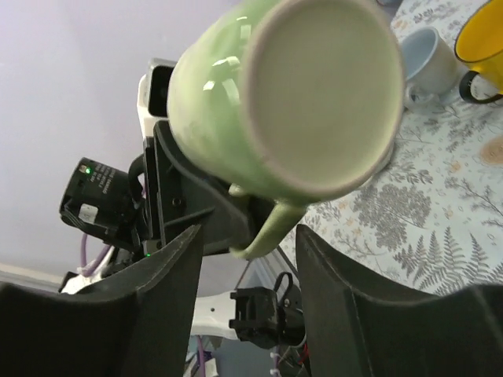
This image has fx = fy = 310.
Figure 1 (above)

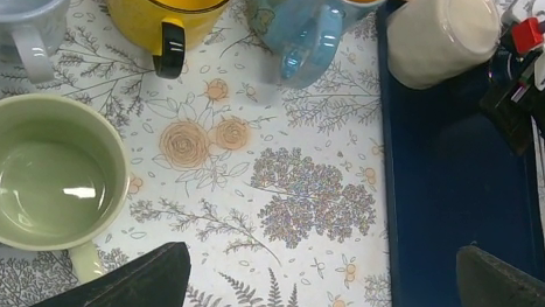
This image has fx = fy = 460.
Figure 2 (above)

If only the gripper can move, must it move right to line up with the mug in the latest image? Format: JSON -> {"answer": false}
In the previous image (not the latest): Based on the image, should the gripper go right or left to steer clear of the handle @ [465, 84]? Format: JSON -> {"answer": "left"}
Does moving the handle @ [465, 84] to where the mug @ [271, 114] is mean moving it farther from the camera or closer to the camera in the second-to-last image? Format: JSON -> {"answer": "closer"}
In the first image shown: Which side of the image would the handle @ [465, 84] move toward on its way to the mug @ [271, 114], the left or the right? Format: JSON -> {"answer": "left"}
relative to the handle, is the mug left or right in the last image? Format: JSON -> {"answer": "left"}
